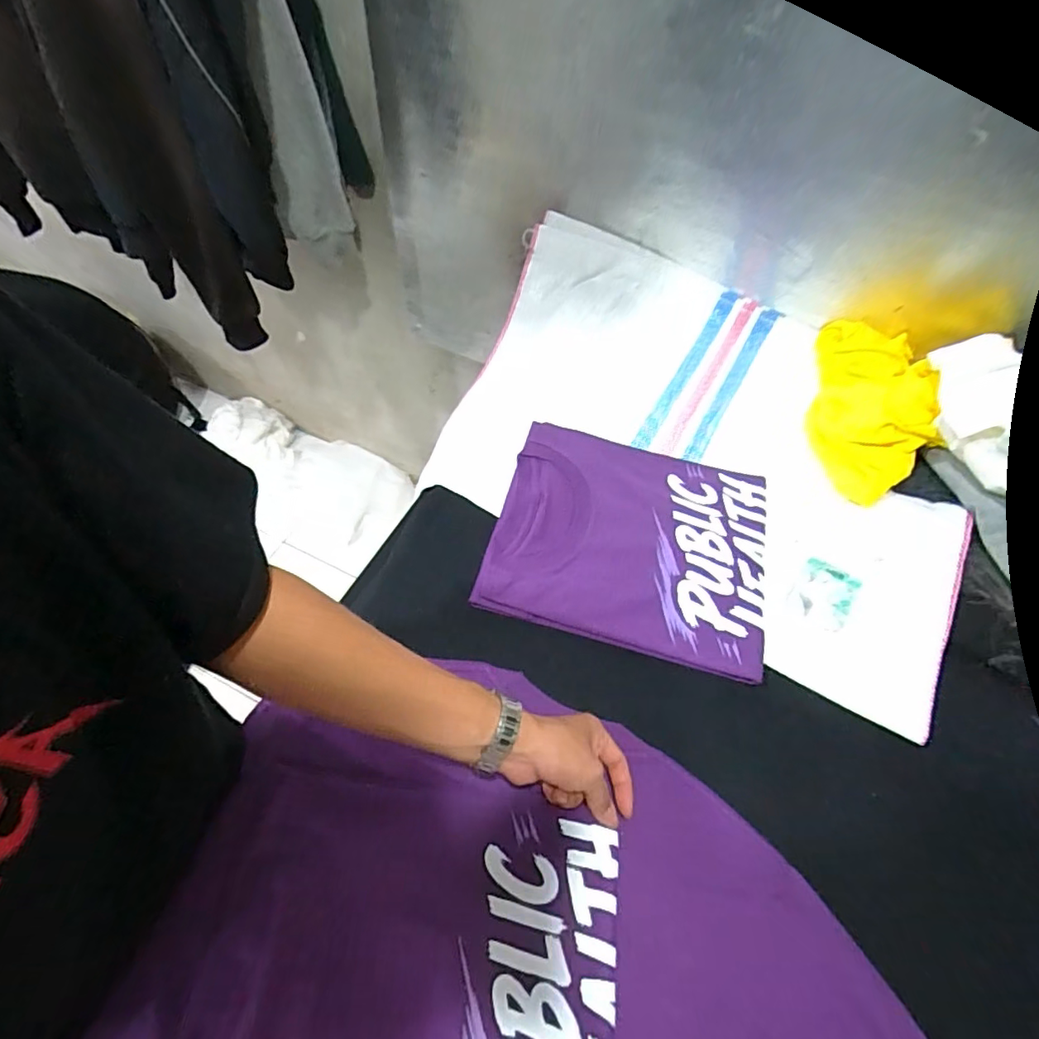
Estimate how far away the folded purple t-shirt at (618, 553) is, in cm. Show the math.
Opposite edges: (494, 525), (764, 600)
True span ≈ 34.0 cm
Span in the image = √((764 - 494)² + (600 - 525)²) = 280 px
Focal length ≈ 550 px
Depth = focal length · true span / span in the image = 550 · 34.0 / 280 = 66.8 cm
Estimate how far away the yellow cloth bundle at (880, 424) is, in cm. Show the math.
Opposite edges: (864, 322), (864, 506)
True span ≈ 25.8 cm
Span in the image = 506 - 322 = 184 px
Depth = focal length · true span / span in the image = 550 · 25.8 / 184 = 77.1 cm
